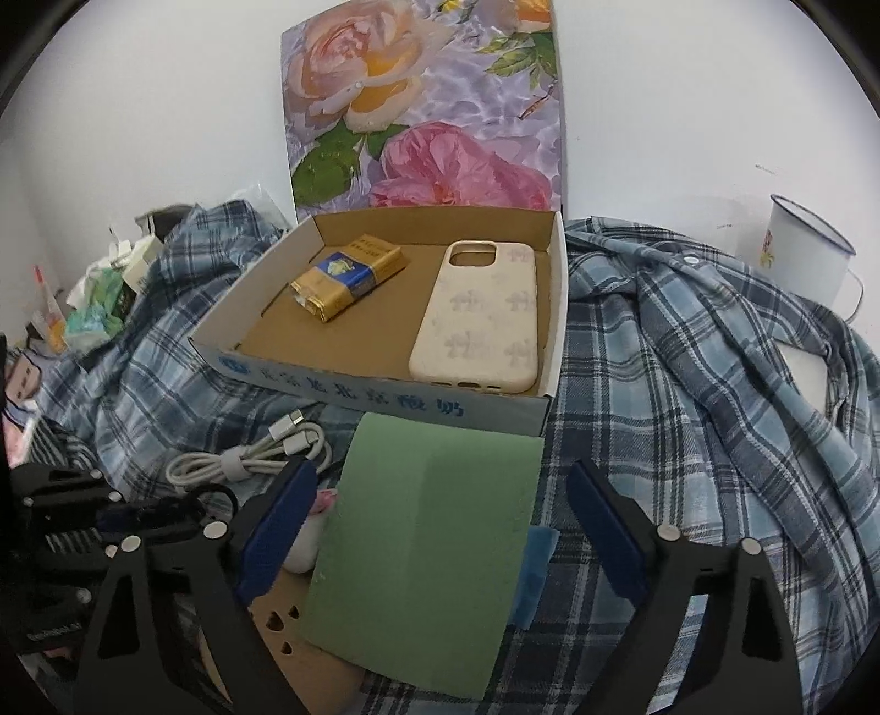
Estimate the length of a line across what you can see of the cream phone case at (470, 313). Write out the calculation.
Actual size ~ 6.9 cm
Edge pixels: (426, 309), (536, 320)
Apparent size = sqrt((536 - 426)**2 + (320 - 309)**2) = 111 px
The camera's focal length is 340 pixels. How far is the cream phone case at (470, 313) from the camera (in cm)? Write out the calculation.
Depth = focal length * actual size / apparent size = 340 * 6.9 / 111 = 21.1 cm
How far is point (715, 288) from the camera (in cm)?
15.4
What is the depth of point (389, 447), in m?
0.12
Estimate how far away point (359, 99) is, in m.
0.24
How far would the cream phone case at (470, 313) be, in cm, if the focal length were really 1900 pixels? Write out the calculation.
Depth = focal length * actual size / apparent size = 1900 * 6.9 / 111 = 118.1 cm
